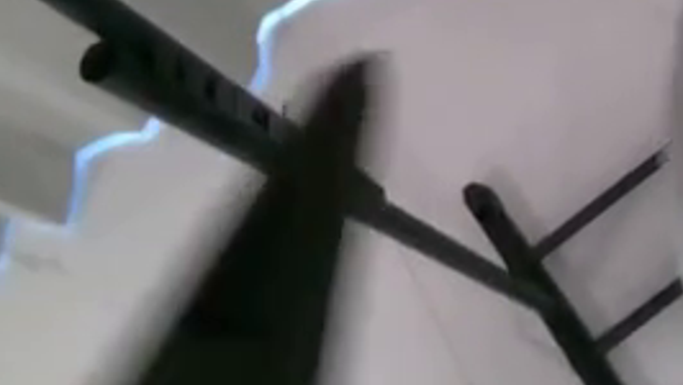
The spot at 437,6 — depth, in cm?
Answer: 124.5 cm.
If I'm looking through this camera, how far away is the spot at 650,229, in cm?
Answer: 98.0 cm.
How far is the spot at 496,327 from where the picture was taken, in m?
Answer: 1.051 m.
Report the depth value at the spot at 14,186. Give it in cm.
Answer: 139.8 cm.
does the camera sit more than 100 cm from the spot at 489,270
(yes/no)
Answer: No.
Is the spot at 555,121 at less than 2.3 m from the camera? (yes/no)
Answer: Yes.
